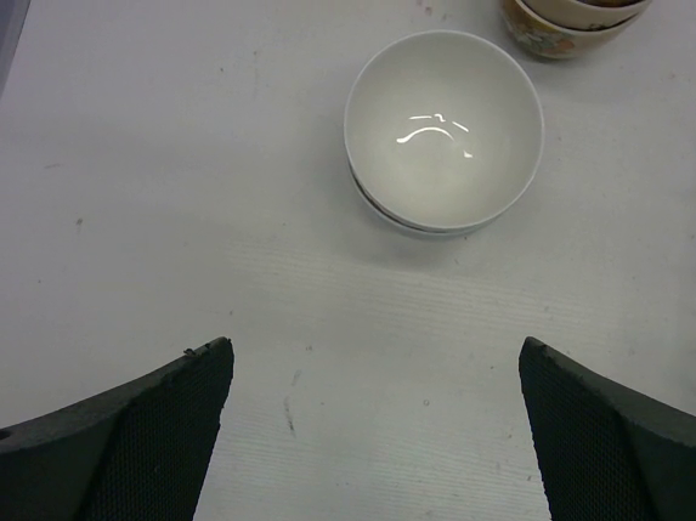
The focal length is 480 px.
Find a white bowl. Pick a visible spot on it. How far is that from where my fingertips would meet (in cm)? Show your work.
Where the fingertips would meet: at (370, 373), depth ≈ 14.8 cm
White bowl: at (443, 114), depth ≈ 33.9 cm
Forward = object depth - fingertip depth = 33.9 - 14.8 = 19.1 cm
Right of the fingertips ≈ 4.2 cm
Down from the fingertips ≈ -15.4 cm
Distance = √(forward² + right² + down²) = √(19.1² + 4.2² + (-15.4)²) = 24.9 cm
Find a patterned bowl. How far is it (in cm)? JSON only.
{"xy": [547, 39], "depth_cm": 33.8}
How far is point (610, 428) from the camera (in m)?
0.086
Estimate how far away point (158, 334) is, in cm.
33.3
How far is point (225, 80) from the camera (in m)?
0.362
